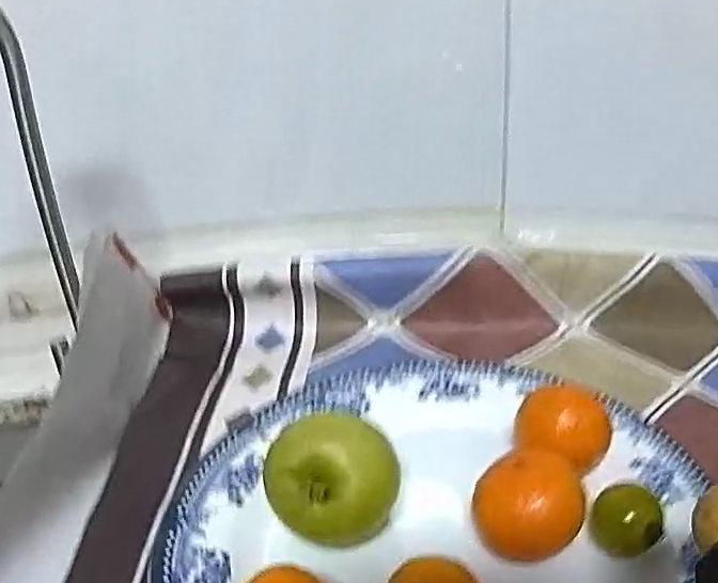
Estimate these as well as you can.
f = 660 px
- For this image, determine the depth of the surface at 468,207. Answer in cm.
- 38.0 centimetres
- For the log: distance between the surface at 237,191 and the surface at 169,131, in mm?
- 54 millimetres
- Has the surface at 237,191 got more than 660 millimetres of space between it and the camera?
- no
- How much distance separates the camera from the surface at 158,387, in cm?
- 33.6 centimetres
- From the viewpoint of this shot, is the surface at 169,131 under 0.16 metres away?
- no
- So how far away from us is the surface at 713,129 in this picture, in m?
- 0.349 metres
